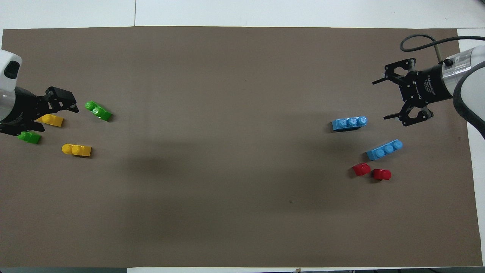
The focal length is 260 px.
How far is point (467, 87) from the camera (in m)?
0.39
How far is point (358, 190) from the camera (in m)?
0.84
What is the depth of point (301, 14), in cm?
90.9
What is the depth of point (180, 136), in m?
0.85
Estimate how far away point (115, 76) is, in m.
0.88
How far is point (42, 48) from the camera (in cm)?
90.1
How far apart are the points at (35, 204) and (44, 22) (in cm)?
62.5
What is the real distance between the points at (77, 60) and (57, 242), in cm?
59.6
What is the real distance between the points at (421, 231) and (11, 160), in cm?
133.5
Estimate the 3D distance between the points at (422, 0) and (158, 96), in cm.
98.1
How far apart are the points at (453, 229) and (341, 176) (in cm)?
38.1
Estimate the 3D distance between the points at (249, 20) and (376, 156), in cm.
61.8
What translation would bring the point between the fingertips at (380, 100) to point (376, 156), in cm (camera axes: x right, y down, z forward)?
5.4, 15.6, 12.8
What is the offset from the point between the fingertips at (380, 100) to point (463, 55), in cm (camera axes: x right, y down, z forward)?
5.3, -5.6, -19.5
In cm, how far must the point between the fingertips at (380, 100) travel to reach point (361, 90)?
21.0
